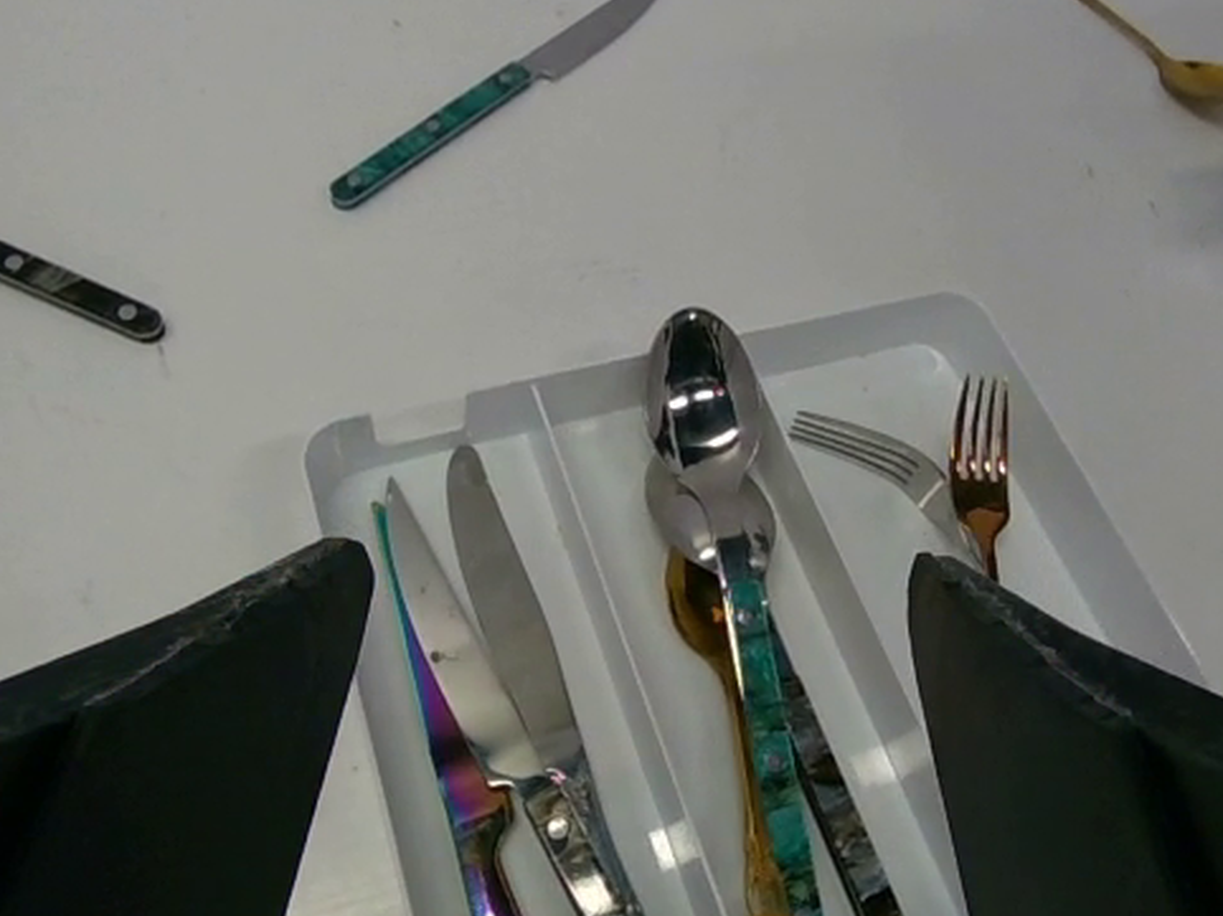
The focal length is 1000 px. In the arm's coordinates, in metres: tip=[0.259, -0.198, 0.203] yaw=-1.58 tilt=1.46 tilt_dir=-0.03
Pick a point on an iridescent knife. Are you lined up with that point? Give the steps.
Iridescent knife: at (478, 808)
Spot straight below the gripper: (527, 837)
Offset right in the picture ≈ -0.015 m
Offset up in the picture ≈ 0.007 m
Picture right, in the arm's axes = (cos(yaw), sin(yaw)) = (cos(-1.58), sin(-1.58)) = (-0.009, -1.000)
Picture up, in the arm's axes = (-sin(yaw), cos(yaw)) = (1.000, -0.009)
Move = offset right × picture right + offset up × picture up = -0.015 × (-0.009, -1.000) + 0.007 × (1.000, -0.009) = (0.007, 0.015) m
Target = tip + move = (0.259, -0.198) + (0.007, 0.015) = (0.266, -0.183) m
Length of the move = √(0.007² + 0.015²) = 0.017 m
Lined up (within 0.02 m)? 0.017 < 0.02, so yes
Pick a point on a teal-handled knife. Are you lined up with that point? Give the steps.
Teal-handled knife: at (612, 19)
Spot straight below the gripper: (527, 837)
Offset right in the picture ≈ 0.006 m
Offset up in the picture ≈ 0.388 m
Picture right, in the arm's axes = (cos(yaw), sin(yaw)) = (cos(-1.58), sin(-1.58)) = (-0.009, -1.000)
Picture up, in the arm's axes = (-sin(yaw), cos(yaw)) = (1.000, -0.009)
Move = offset right × picture right + offset up × picture up = 0.006 × (-0.009, -1.000) + 0.388 × (1.000, -0.009) = (0.388, -0.009) m
Target = tip + move = (0.259, -0.198) + (0.388, -0.009) = (0.647, -0.207) m
Length of the move = √(0.388² + (-0.009)²) = 0.388 m
Lined up (within 0.02 m)? 0.388 ≥ 0.02, so no
